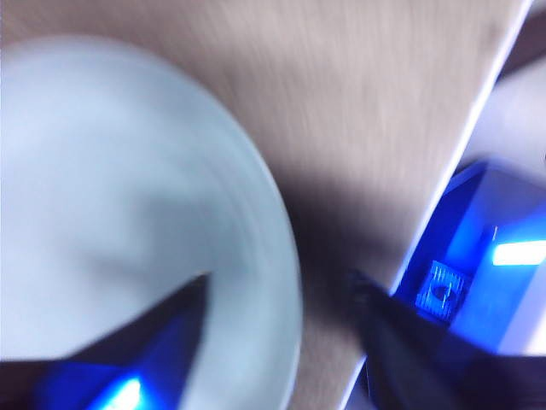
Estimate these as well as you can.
The depth at the point at (275, 96) is 17.3 cm.
From where the picture was taken, the point at (13, 317) is about 19.4 cm away.
Looking through the camera, the point at (316, 327) is about 16.6 cm away.
